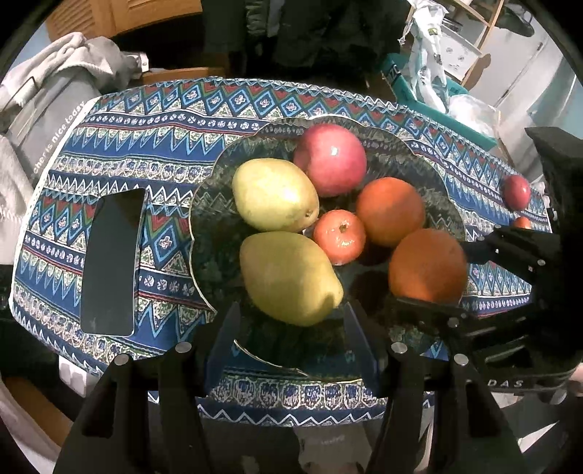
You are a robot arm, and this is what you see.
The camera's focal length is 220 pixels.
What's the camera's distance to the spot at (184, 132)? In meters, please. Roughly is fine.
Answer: Relative to the camera, the spot at (184, 132) sits at a depth of 0.23 meters.
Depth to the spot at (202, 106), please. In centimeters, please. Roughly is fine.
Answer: The spot at (202, 106) is at a depth of 24 centimeters.
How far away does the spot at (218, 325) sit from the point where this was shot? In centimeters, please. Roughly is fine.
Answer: Seen from the camera, the spot at (218, 325) lies at a depth of 9 centimeters.
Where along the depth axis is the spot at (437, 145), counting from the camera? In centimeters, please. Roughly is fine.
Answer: The spot at (437, 145) has a depth from the camera of 27 centimeters.
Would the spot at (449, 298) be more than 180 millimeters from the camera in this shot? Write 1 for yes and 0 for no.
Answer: 0
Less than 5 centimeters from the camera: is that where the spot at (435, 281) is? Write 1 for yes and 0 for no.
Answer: 0
